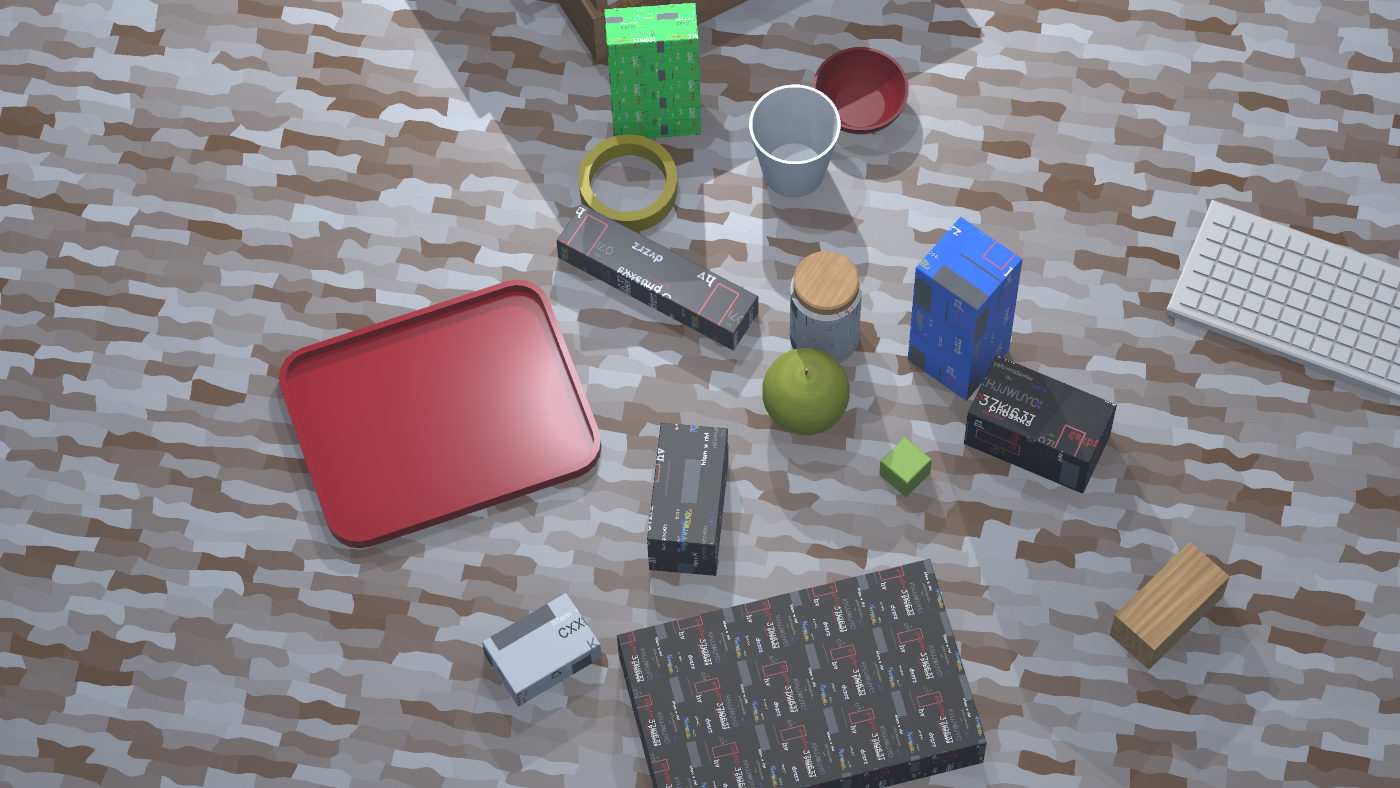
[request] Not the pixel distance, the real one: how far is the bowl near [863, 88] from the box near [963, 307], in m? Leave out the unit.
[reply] 0.39
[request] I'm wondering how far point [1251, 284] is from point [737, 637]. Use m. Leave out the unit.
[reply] 0.62
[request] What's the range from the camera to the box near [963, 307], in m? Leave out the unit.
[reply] 3.19
